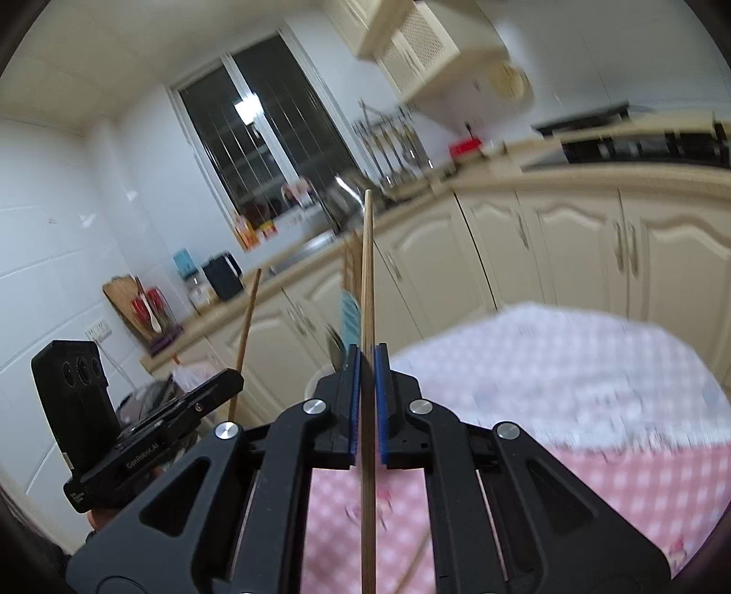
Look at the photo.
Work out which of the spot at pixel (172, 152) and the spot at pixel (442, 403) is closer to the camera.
the spot at pixel (442, 403)

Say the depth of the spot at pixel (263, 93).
143.0 cm

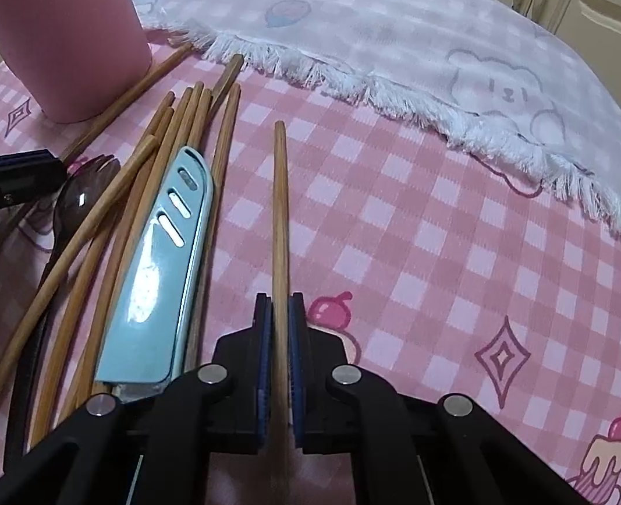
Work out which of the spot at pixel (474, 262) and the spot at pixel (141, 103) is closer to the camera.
the spot at pixel (474, 262)

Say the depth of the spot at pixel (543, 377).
11.6 cm

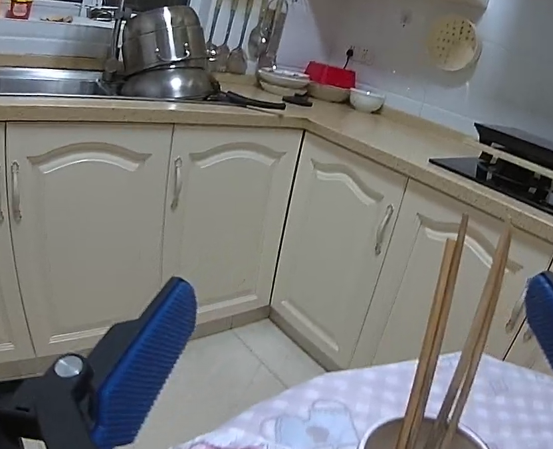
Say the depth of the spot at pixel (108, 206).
95.5 cm

